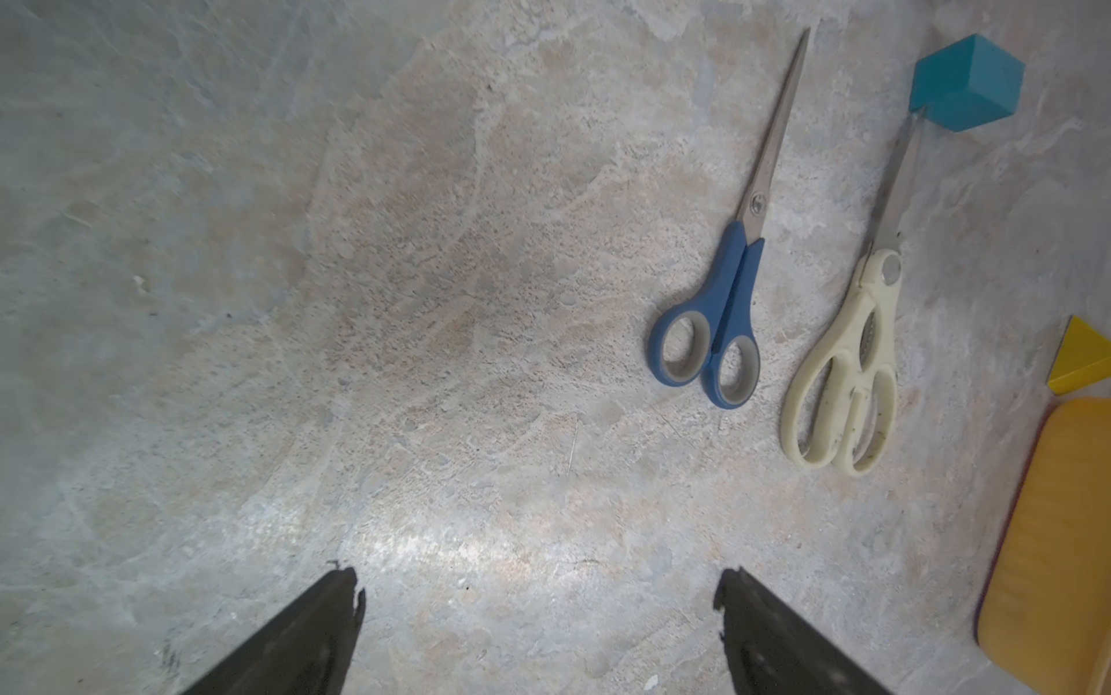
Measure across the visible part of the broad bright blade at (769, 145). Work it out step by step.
Physical size: about 9.4 cm
Edge pixels: (745, 235), (800, 37)
Size in the image = sqrt((800 - 745)^2 + (235 - 37)^2) = 205 px
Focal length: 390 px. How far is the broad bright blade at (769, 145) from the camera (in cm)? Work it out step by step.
Distance from the camera = focal length * physical size / size in the image = 390 * 9.4 / 205 = 17.9 cm
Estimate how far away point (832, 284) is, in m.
0.216
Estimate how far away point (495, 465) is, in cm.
15.9
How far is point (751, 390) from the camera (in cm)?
19.1
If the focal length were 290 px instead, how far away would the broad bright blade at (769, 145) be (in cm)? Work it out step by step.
Distance from the camera = focal length * physical size / size in the image = 290 * 9.4 / 205 = 13.3 cm
